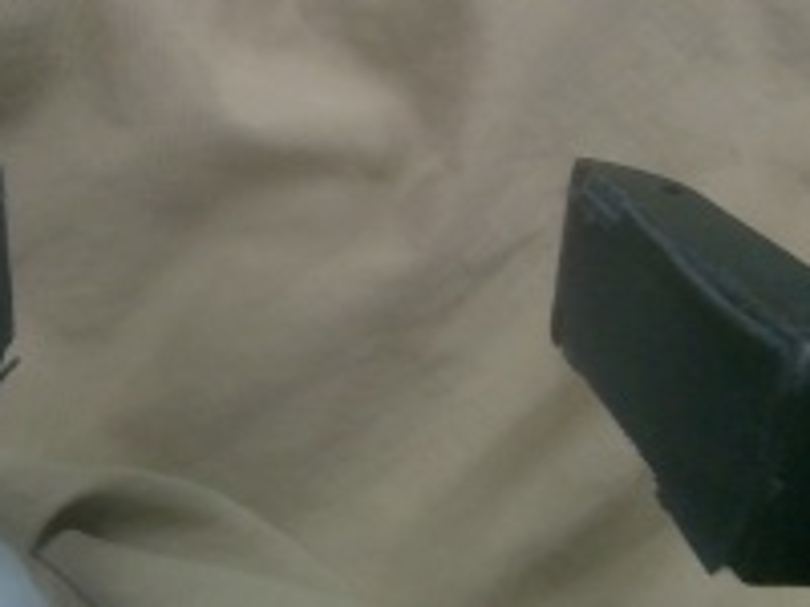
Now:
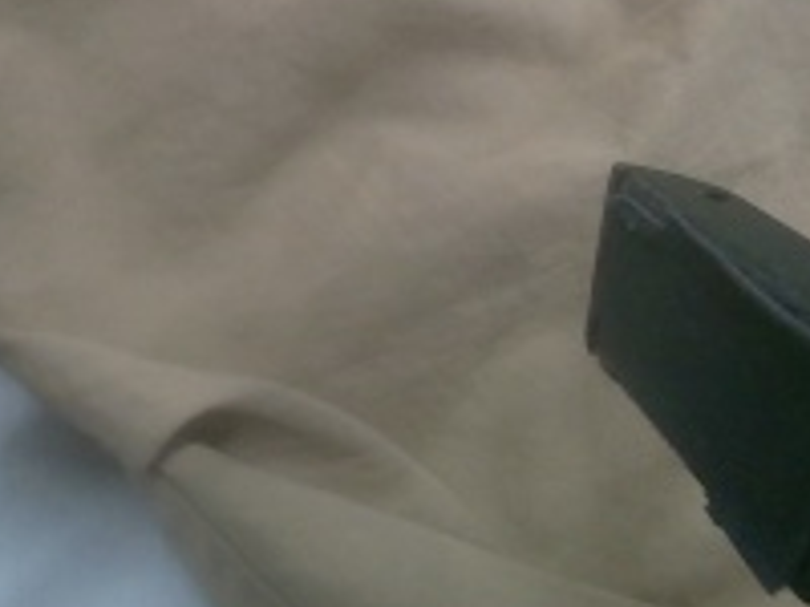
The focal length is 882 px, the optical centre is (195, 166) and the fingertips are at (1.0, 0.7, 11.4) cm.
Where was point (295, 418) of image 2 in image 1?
[158, 497]
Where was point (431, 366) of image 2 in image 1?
[274, 446]
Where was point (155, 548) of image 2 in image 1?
out of view
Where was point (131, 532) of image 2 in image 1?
out of view
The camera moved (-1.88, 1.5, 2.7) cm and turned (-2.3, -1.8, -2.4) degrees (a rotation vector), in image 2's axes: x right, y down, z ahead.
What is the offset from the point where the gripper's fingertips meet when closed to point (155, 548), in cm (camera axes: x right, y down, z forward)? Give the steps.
In image 1: out of view, so can't triangulate
Depth ≈ 12.0 cm
Right of the camera = (x − centre x) × depth / focal length = (155 − 195) × 12.0 / 882 = -0.5 cm
Down from the camera = (y − centre y) × depth / focal length = (548 − 166) × 12.0 / 882 = 5.2 cm
Offset = (right, down, depth) − fingertips = (-0.5, 5.2, 12.0) − (1.0, 0.7, 11.4) = (-1.5, 4.5, 0.6) cm
Between the fingers? no
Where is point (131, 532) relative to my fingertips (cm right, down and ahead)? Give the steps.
In image 1: out of view, so can't triangulate
Depth ≈ 12.0 cm
Right of the camera = (x − centre x) × depth / focal length = (131 − 195) × 12.0 / 882 = -0.9 cm
Down from the camera = (y − centre y) × depth / focal length = (532 − 166) × 12.0 / 882 = 5.0 cm
Offset = (right, down, depth) − fingertips = (-0.9, 5.0, 12.0) − (1.0, 0.7, 11.4) = (-1.9, 4.3, 0.6) cm
Between the fingers? no
